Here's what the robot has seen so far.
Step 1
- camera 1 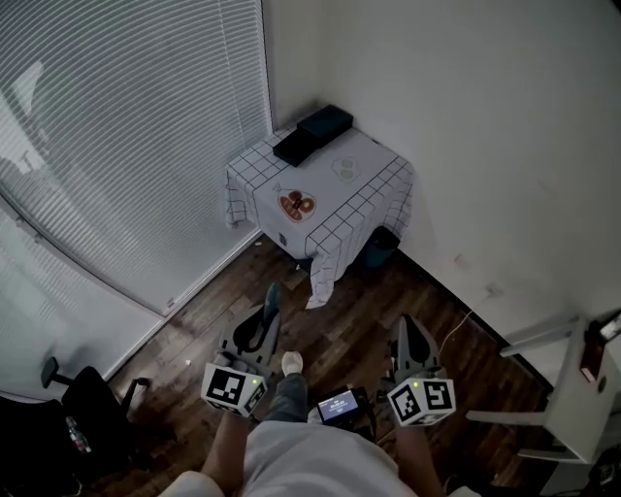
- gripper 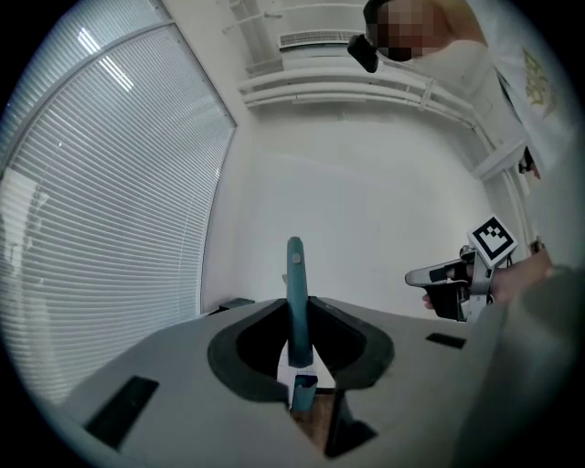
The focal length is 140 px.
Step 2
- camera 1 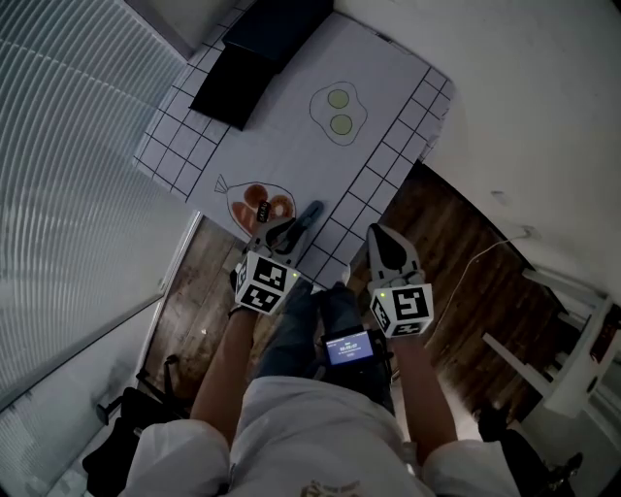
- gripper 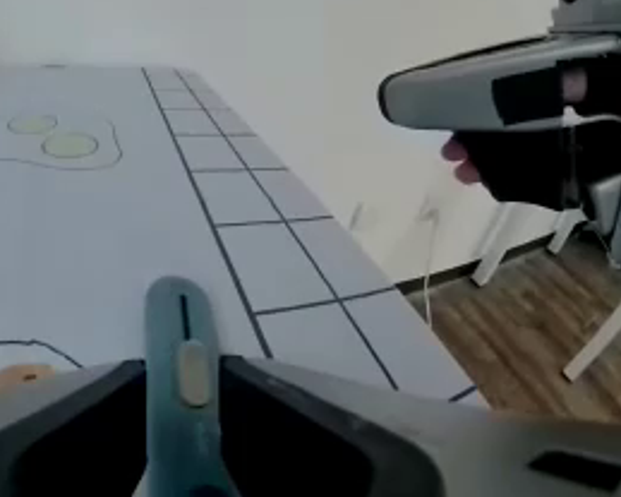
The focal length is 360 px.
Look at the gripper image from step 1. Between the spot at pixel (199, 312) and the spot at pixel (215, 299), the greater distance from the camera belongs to the spot at pixel (215, 299).
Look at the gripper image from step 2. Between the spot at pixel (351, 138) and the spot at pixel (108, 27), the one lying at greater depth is the spot at pixel (351, 138).
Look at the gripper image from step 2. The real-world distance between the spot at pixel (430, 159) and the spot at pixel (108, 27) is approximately 81.2cm.
